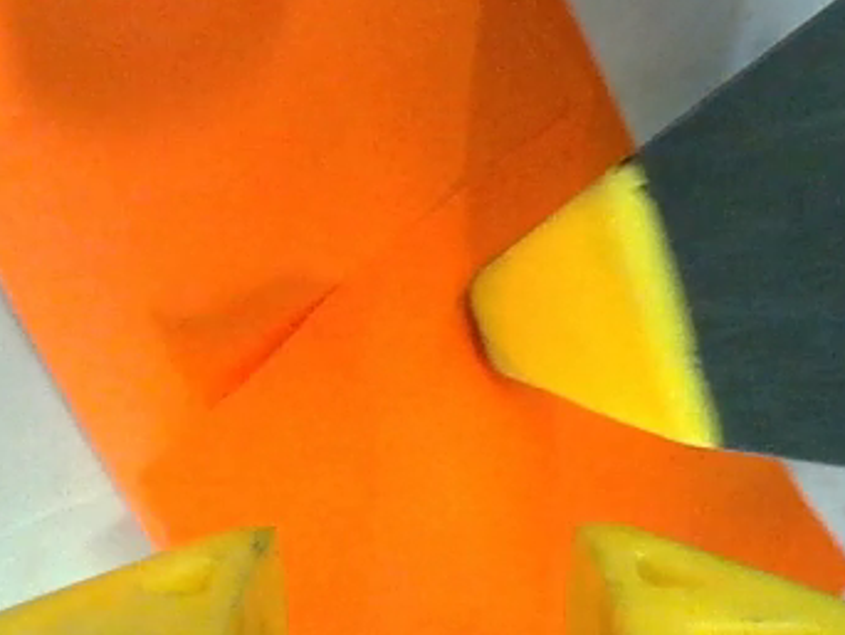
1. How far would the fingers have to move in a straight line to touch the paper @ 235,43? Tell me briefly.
Straight-line range from the fingertips to the paper @ 235,43: 7.3cm.
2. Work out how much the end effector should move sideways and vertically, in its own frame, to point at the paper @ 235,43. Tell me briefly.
Move the gripper 2.5cm left and 3.6cm up.
